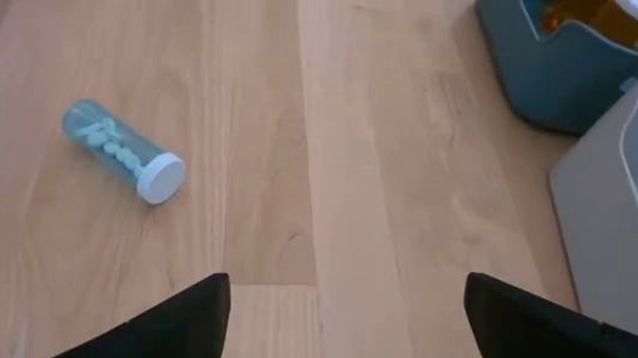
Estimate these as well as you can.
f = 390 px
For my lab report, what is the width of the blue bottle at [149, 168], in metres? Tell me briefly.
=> 0.022 meters, roughly.
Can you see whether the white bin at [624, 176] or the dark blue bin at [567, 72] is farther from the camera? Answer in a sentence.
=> It's the dark blue bin.
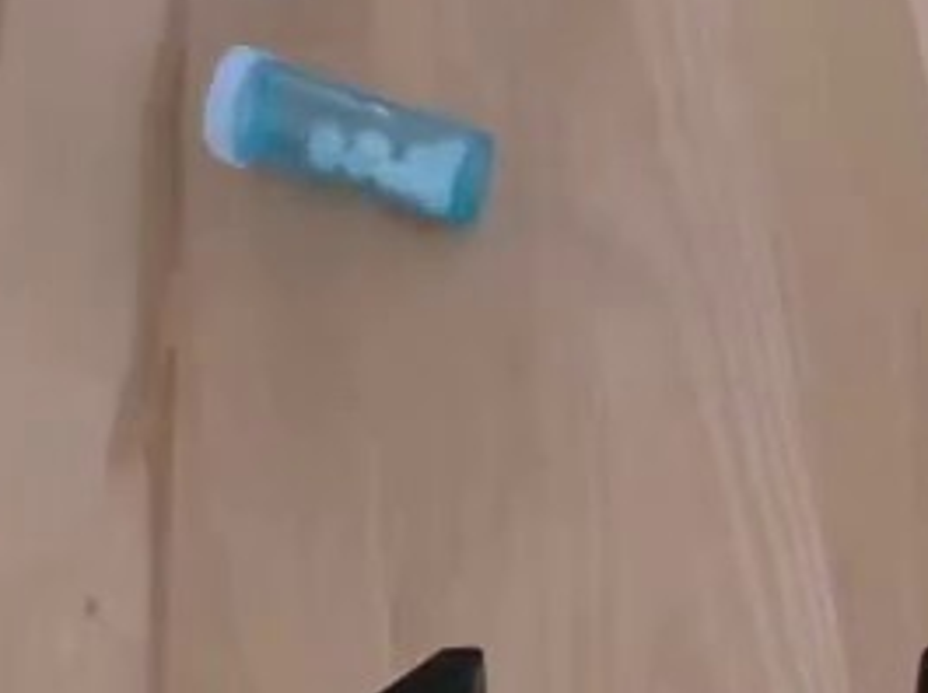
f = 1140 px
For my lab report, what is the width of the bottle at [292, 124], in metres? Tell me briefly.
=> 0.022 meters, roughly.
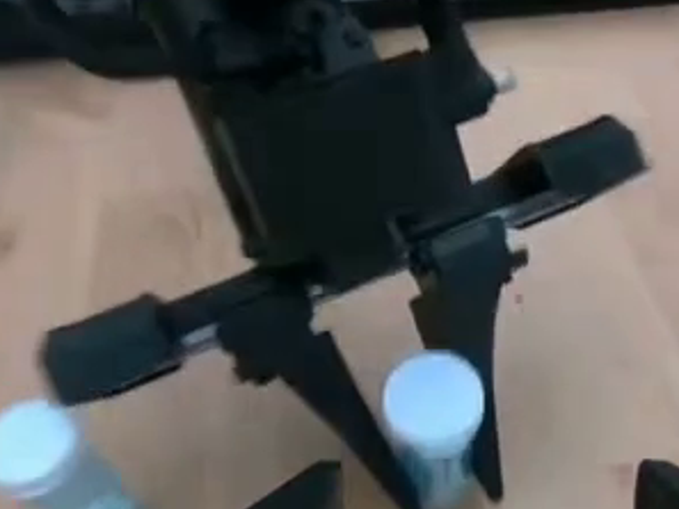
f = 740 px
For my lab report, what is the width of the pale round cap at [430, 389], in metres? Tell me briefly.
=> 0.026 meters, roughly.
